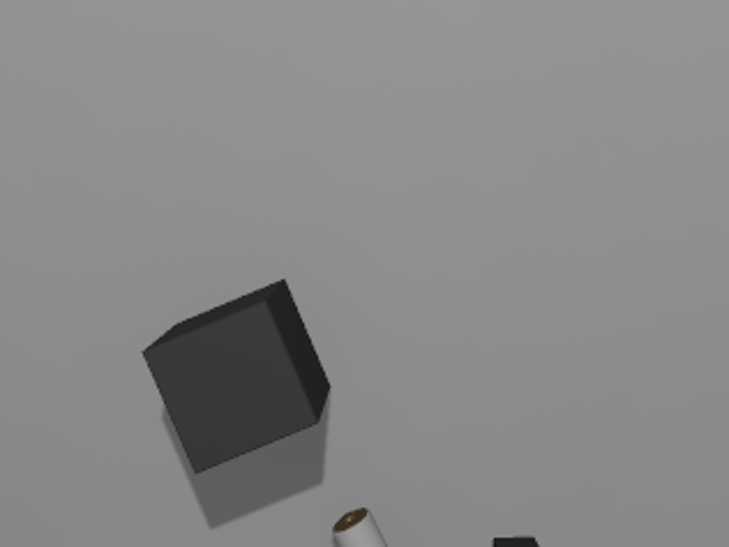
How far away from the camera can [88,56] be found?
224mm

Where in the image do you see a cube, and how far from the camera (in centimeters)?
(238, 377), 20.5 centimeters

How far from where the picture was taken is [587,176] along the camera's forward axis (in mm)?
222

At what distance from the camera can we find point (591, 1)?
0.215 m

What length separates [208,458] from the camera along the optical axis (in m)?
0.208

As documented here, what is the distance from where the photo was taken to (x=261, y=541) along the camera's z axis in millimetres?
241

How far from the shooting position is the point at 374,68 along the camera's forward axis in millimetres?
221
